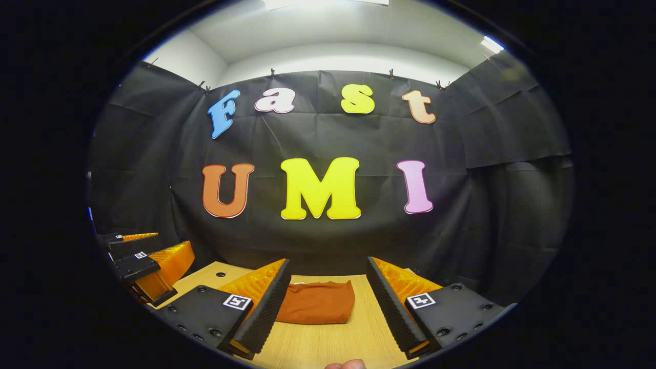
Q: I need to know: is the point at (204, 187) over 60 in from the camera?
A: No
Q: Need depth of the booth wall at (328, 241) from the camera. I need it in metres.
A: 0.720
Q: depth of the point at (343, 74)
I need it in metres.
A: 0.831
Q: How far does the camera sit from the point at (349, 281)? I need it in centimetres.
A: 65.8
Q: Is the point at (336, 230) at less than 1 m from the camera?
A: Yes
